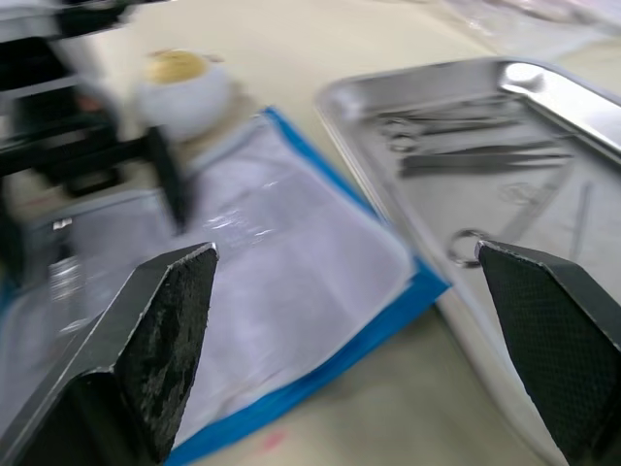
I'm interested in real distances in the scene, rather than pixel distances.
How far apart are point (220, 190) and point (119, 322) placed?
0.559 feet

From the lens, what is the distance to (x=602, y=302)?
0.06m

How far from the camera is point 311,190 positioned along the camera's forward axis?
21.3cm

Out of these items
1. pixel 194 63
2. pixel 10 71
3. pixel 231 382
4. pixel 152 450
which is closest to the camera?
pixel 152 450

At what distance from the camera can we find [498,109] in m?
0.31

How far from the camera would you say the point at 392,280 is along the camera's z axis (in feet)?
0.52

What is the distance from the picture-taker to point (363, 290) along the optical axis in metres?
0.17

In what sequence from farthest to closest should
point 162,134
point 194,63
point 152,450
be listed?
point 194,63, point 162,134, point 152,450

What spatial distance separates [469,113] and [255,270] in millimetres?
224

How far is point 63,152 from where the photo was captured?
0.679 feet

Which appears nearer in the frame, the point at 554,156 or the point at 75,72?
the point at 75,72

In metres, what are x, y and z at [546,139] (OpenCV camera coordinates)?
(0.175, -0.067, 0.278)

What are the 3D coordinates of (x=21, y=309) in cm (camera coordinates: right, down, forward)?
(-13.8, 3.8, 17.8)

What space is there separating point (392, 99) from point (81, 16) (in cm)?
21.9

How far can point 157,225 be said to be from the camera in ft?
0.70

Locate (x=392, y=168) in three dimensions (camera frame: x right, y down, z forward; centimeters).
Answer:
(5.3, -4.0, 24.6)

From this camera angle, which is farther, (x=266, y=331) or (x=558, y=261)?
(x=266, y=331)

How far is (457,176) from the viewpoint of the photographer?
0.797 ft

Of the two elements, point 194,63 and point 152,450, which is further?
point 194,63

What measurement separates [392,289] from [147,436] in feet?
0.37

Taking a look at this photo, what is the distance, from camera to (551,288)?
70 mm

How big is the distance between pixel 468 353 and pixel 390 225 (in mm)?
77

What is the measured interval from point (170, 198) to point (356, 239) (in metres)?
0.11
